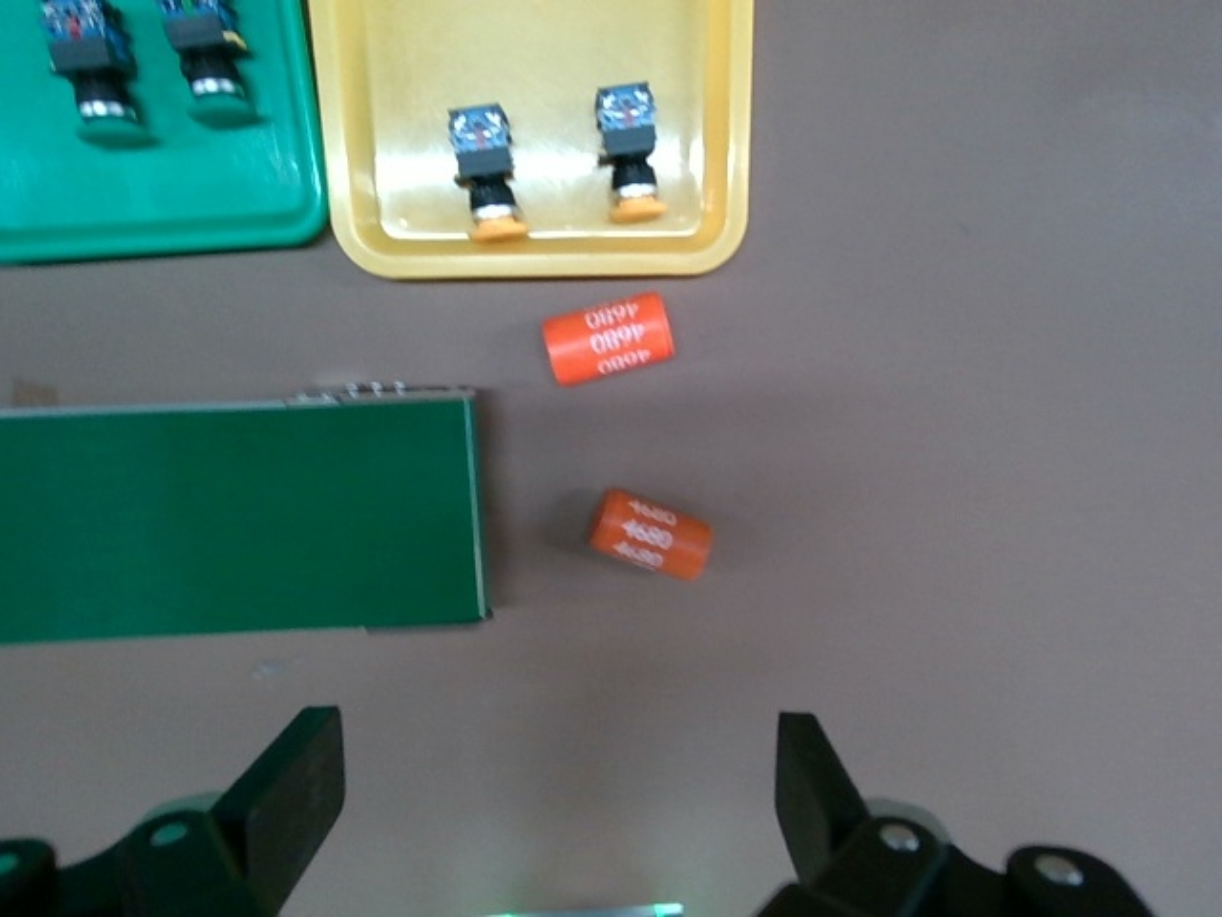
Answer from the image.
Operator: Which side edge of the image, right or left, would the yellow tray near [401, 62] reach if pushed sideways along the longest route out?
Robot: right
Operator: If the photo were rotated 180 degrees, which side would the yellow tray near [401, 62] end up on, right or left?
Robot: right
